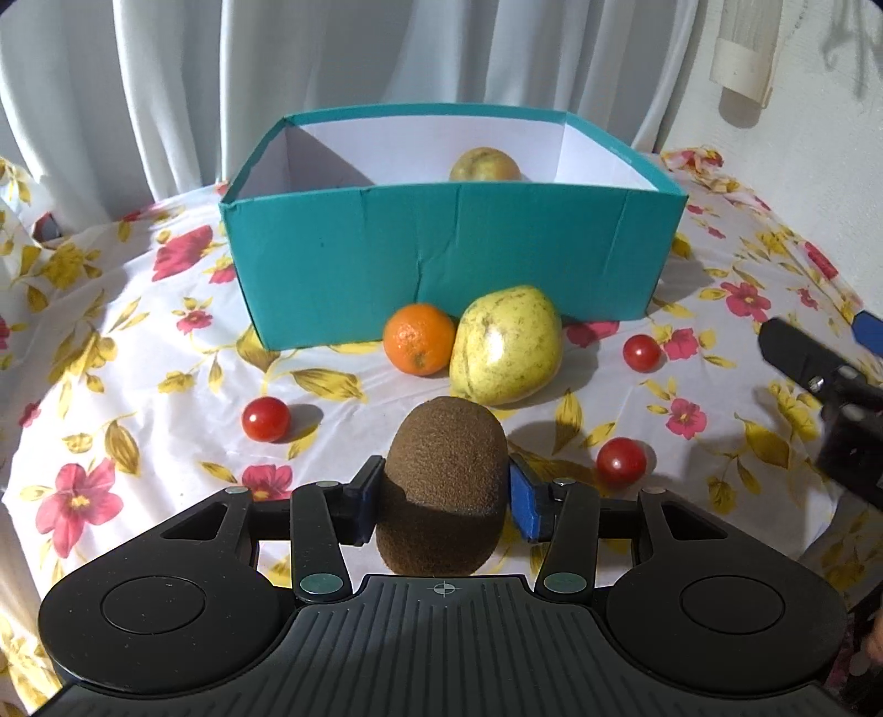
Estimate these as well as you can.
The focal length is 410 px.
Q1. If each object's y is its pixel distance from the top edge of the image, which is farther from zero, the yellowish fruit seen at (484, 165) or the brown kiwi?
A1. the brown kiwi

Q2. Suppose someone insists the yellowish fruit seen at (484, 165) is not closer to the camera than the yellow-green mango. Are they wrong or right?
A2. right

Q3. Reading the image line by line, starting at the top like a page of text, which of the yellowish fruit seen at (484, 165) or the brown kiwi comes later?
A3. the brown kiwi

